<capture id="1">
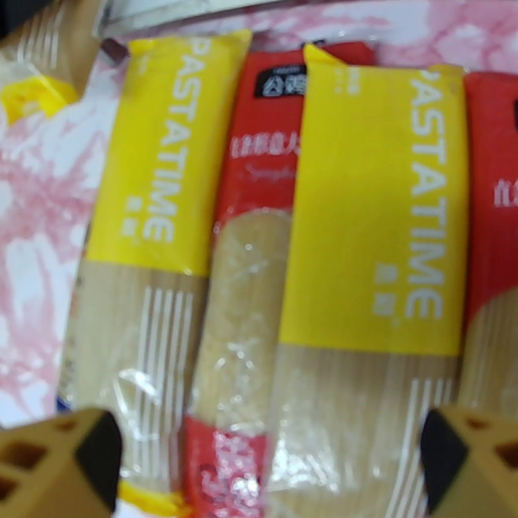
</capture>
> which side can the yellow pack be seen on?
Right
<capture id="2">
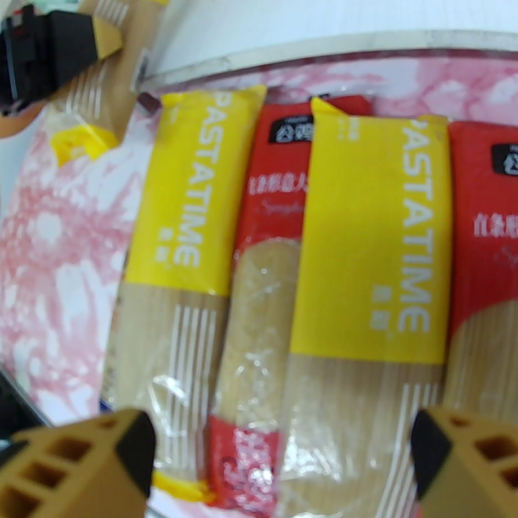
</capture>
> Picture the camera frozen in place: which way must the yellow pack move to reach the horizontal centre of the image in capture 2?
Left
